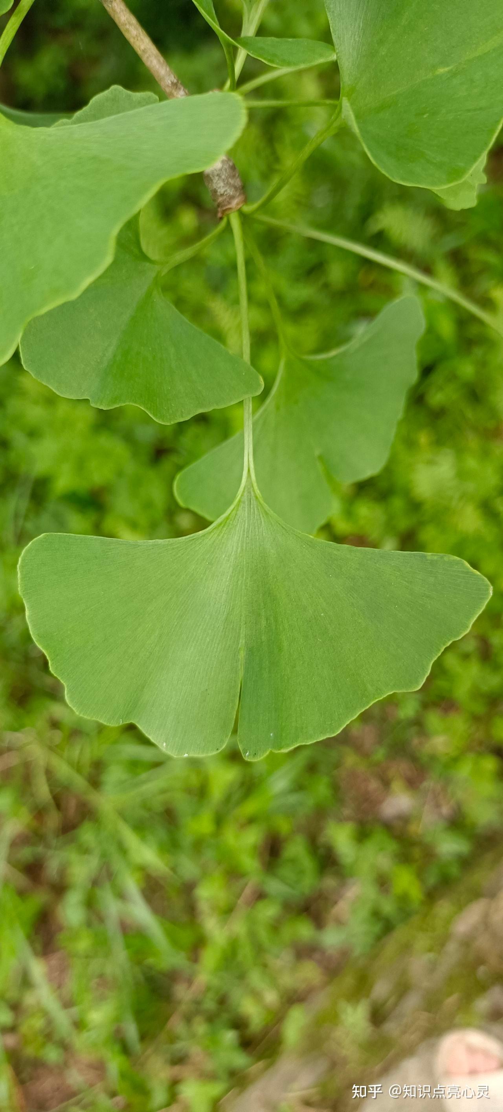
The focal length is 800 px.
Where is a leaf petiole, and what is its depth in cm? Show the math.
Position in the image: (245, 344)
Edge pixels: (238, 213), (256, 488)
Apparent span = √((256 − 238)² + (488 − 213)²) = 276 px
Real span ≈ 4.4 cm
Distance = focal length × real span / apparent span = 800 × 4.4 / 276 = 12.8 cm
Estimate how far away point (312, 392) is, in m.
0.17
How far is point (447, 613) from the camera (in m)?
0.12
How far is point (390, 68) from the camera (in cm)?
10.6
